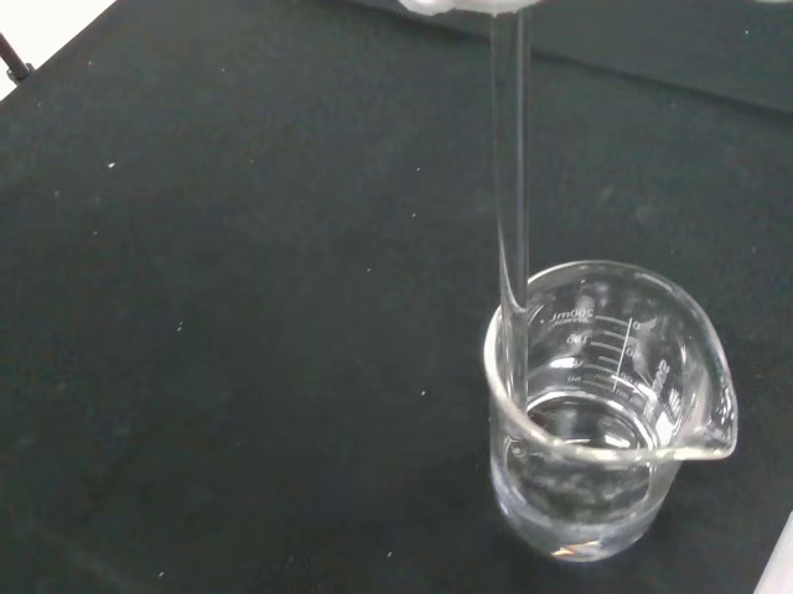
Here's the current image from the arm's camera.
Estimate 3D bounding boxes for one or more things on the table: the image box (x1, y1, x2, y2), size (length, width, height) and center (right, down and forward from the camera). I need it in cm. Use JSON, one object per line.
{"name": "clear glass beaker", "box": [484, 261, 737, 561], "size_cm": [6.6, 6.6, 9.5], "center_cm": [6.5, 4.4, 26.0]}

